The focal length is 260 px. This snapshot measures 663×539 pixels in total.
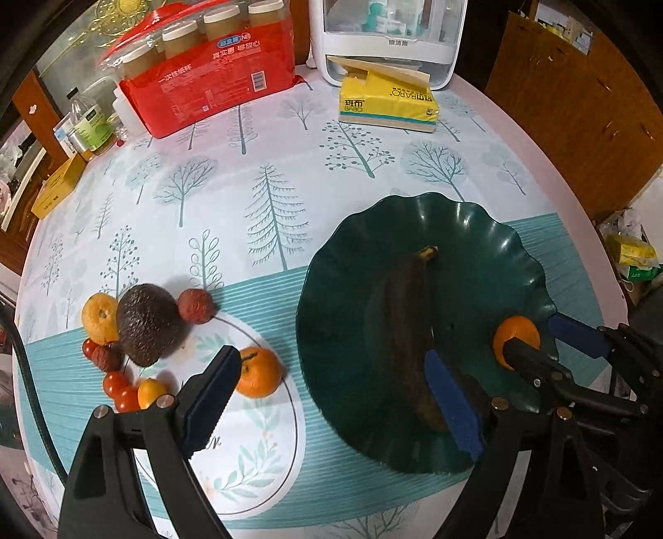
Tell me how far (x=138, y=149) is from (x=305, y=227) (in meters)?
0.39

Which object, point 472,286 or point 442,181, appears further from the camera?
point 442,181

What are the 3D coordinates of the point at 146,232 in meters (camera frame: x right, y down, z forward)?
(-0.223, -0.059, 0.246)

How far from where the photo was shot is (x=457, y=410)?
0.248ft

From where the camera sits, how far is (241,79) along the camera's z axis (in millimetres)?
294

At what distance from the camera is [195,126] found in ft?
1.07

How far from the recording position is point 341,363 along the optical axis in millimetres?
177

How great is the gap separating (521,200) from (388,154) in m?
0.19

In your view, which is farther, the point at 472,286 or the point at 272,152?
the point at 272,152

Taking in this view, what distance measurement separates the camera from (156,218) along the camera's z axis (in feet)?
0.83

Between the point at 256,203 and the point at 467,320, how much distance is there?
0.763 ft

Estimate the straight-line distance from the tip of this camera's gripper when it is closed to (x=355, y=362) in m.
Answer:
0.06

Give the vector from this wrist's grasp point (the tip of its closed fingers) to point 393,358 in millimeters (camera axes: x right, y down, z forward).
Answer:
(44, 18, 36)

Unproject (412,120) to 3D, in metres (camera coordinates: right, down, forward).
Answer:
(0.109, -0.214, 0.279)

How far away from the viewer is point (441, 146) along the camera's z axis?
28.5 centimetres

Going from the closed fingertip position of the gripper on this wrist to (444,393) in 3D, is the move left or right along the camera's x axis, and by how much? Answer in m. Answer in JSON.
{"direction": "right", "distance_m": 0.046}

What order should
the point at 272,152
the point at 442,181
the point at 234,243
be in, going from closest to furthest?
the point at 234,243 < the point at 442,181 < the point at 272,152

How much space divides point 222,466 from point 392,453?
138 mm

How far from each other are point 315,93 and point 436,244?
0.33 m

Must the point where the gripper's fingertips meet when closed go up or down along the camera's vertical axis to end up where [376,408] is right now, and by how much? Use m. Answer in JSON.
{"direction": "down", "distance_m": 0.057}

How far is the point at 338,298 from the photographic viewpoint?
0.19m

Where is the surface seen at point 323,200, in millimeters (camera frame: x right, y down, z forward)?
(-7, -82, 249)

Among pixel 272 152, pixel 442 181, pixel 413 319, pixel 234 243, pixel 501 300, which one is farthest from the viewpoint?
pixel 272 152

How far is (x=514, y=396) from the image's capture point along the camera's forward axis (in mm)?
158

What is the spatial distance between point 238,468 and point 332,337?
138mm

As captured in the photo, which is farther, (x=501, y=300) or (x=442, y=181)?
(x=442, y=181)

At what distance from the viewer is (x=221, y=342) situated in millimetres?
198
